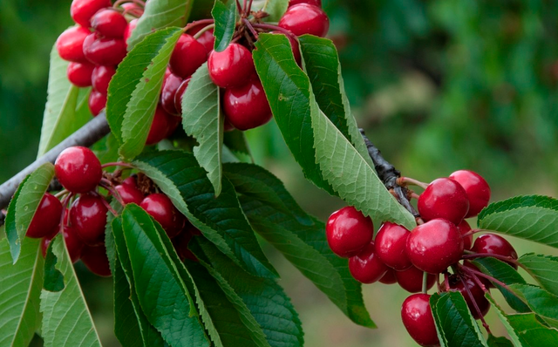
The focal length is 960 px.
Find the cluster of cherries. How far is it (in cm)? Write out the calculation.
Position in the image: (96, 207)
Edge pixels: (40, 202), (199, 232)
Size in pixels = sqrt((199 - 40)^2 + (232 - 202)^2) = 162 px
Real size: about 7.6 cm
Distance = focal length * real size / size in pixels = 960 * 7.6 / 162 = 45.0 cm
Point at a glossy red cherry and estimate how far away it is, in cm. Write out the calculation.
Position in the image: (434, 246)
Edge pixels: (409, 257), (460, 234)
Size in pixels = sqrt((460 - 409)^2 + (257 - 234)^2) = 56 px
Real size: about 2.3 cm
Distance = focal length * real size / size in pixels = 960 * 2.3 / 56 = 39.4 cm
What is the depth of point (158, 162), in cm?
45.9
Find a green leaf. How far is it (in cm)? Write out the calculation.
Position in the image: (321, 137)
Edge pixels: (256, 43), (408, 227)
Size in pixels = sqrt((408 - 256)^2 + (227 - 43)^2) = 239 px
Real size: about 10.3 cm
Distance = focal length * real size / size in pixels = 960 * 10.3 / 239 = 41.4 cm
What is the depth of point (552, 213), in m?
0.398
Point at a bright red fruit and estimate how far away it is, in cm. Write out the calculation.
Position in the image: (247, 105)
Edge pixels: (244, 85), (249, 128)
Size in pixels = sqrt((249 - 244)^2 + (128 - 85)^2) = 43 px
Real size: about 2.0 cm
Distance = focal length * real size / size in pixels = 960 * 2.0 / 43 = 44.7 cm
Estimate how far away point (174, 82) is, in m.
0.472
